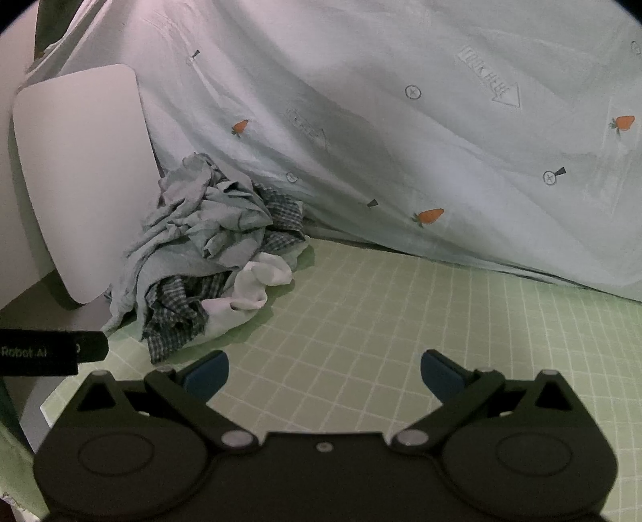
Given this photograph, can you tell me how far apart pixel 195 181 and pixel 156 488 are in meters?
0.606

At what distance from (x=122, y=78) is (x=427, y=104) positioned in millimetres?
847

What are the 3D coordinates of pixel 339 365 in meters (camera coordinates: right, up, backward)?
(0.020, -0.126, -0.406)

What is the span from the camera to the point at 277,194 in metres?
0.652

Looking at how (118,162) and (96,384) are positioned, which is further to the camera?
(118,162)

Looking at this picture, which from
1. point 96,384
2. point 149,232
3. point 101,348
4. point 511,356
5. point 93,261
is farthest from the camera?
point 93,261

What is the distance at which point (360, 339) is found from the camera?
449 mm

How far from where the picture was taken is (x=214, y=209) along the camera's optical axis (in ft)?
1.691

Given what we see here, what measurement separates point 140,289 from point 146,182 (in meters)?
0.462

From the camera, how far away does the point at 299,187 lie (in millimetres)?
699

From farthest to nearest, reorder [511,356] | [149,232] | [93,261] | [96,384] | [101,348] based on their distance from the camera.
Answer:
[93,261] > [149,232] > [511,356] > [101,348] > [96,384]

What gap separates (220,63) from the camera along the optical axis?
1.942 feet

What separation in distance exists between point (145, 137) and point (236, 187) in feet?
1.529

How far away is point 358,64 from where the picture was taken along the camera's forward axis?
49.1cm

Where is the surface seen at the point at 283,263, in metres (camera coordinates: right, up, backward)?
(-0.082, 0.022, -0.587)

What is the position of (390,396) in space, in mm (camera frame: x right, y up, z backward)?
(82, -154, -353)

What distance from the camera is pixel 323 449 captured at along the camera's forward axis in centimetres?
5.3

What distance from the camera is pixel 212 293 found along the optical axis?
494mm

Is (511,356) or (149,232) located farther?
(149,232)

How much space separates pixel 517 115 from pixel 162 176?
3.042ft

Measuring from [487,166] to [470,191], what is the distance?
0.197 ft

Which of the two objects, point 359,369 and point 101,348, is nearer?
point 101,348

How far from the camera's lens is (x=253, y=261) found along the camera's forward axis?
1.826ft
